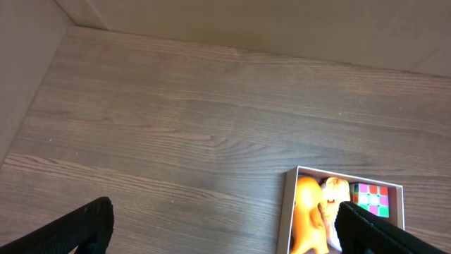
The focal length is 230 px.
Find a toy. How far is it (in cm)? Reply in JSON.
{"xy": [368, 195], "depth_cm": 44.0}
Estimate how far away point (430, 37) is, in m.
0.465
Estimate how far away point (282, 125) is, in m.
0.548
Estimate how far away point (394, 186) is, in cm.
41.7
